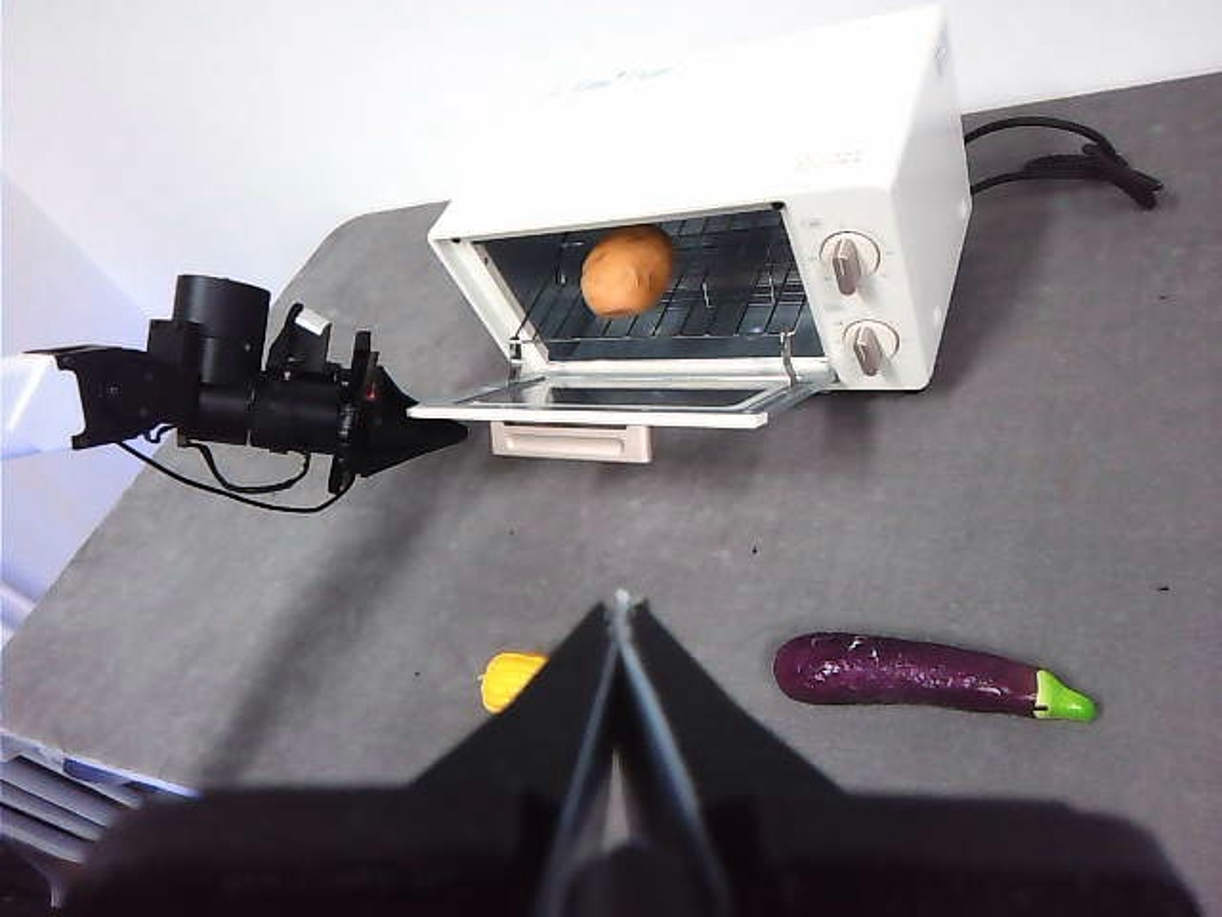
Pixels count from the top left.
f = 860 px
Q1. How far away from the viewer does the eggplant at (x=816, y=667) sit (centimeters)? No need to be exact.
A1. 50 cm.

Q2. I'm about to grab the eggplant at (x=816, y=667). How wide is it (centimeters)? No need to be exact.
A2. 3 cm.

